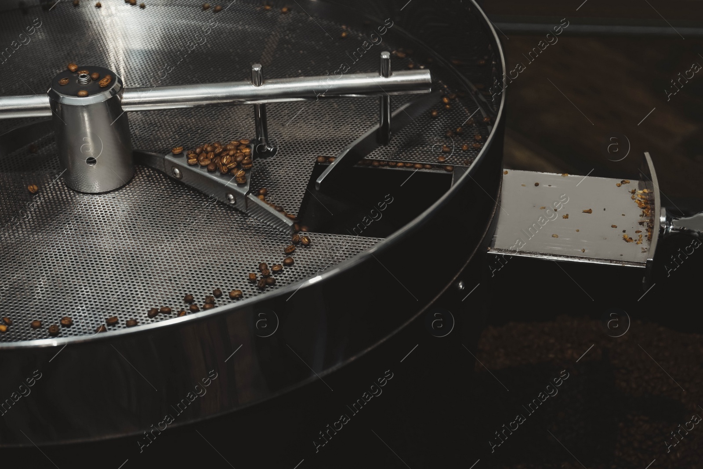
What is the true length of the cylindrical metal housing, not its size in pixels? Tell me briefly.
Estimated 10.6 cm.
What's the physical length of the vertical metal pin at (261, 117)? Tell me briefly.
It's about 8.6 cm long.
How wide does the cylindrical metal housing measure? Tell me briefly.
Roughly 6.2 cm.
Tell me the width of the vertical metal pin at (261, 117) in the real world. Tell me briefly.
Close to 1.1 cm.
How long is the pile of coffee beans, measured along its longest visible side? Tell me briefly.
Looks like 7.4 cm.
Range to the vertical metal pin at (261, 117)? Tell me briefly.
103.3 cm.
